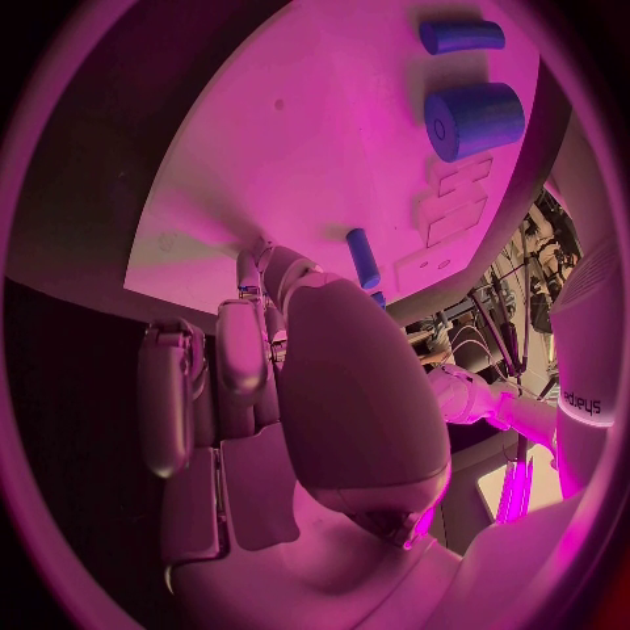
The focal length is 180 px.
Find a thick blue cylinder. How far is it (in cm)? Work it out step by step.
Location: (368, 274)
Edge pixels: (353, 230), (372, 286)
Span in the image = sqrt((372 - 353)**2 + (286 - 230)**2) = 59 px
Real span ~ 4.1 cm
Depth = focal length * real span / span in the image = 180 * 4.1 / 59 = 12.5 cm
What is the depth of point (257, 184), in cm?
9.4
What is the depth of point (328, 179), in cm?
10.2
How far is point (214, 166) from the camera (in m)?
0.076
